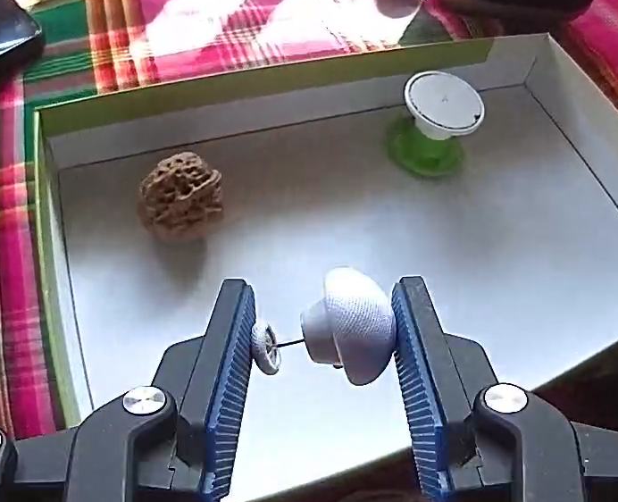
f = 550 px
| d(the spot at [528, 445], the spot at [314, 148]) (inches) | 7.0 |
| the spot at [479, 255] depth estimate (inches) | 8.3 |
| the spot at [209, 92]/the spot at [104, 66] closer to camera | spot at [209, 92] |
| depth of the spot at [314, 148] (inches) | 9.0 |
| the spot at [528, 445] depth from viewpoint (inches) | 2.7 |
| camera range to the spot at [15, 310] (inches) | 6.9 |
| the spot at [234, 47] range from camera (inches) | 10.1 |
